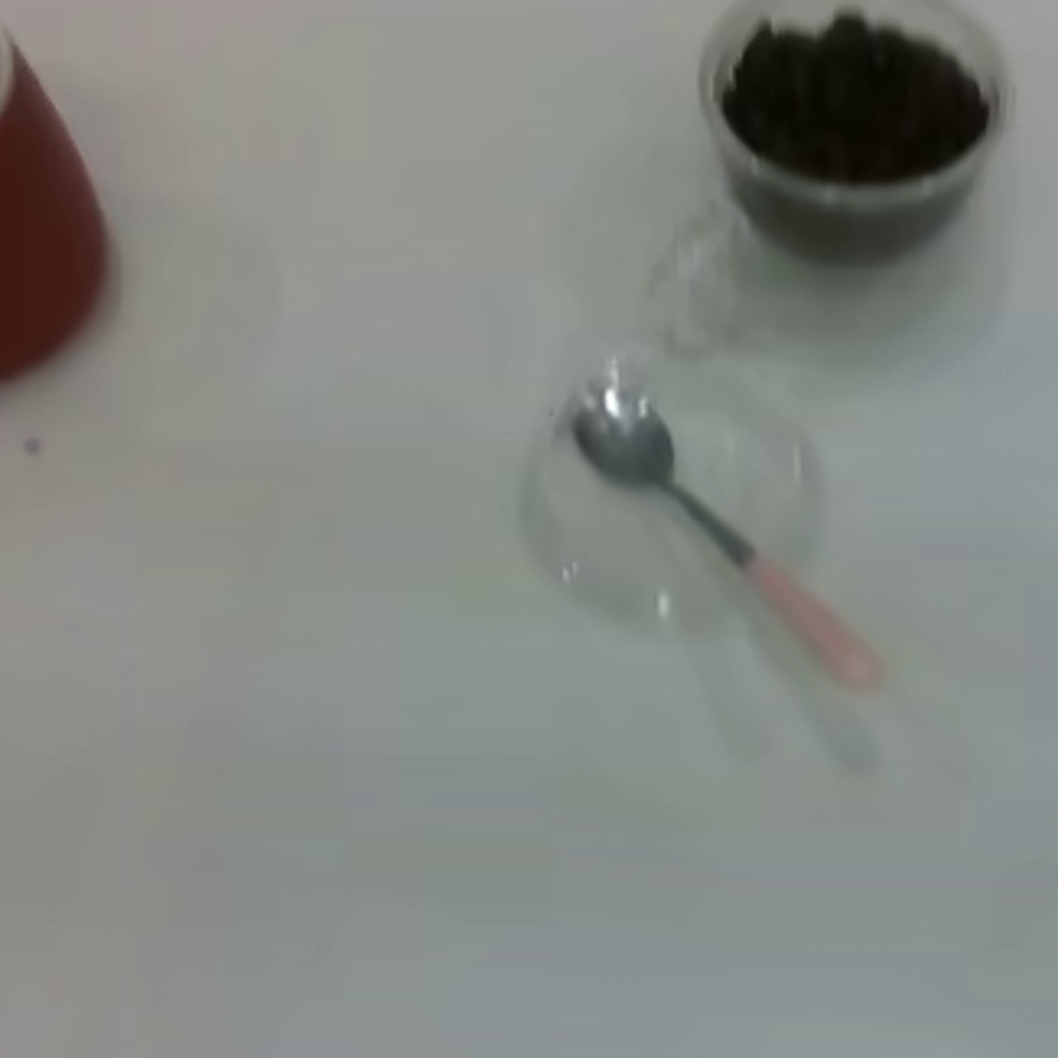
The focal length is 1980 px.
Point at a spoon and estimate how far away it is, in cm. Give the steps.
Position in the image: (620, 431)
Endpoints: (581, 395), (871, 685)
Size in pixels = √((871 − 581)² + (685 − 395)²) = 410 px
Real size ≈ 12.3 cm
Depth = focal length × real size / size in pixels = 1980 × 12.3 / 410 = 59.4 cm
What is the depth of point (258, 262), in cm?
59.5
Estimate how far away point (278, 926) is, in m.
0.508
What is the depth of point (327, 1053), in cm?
49.4
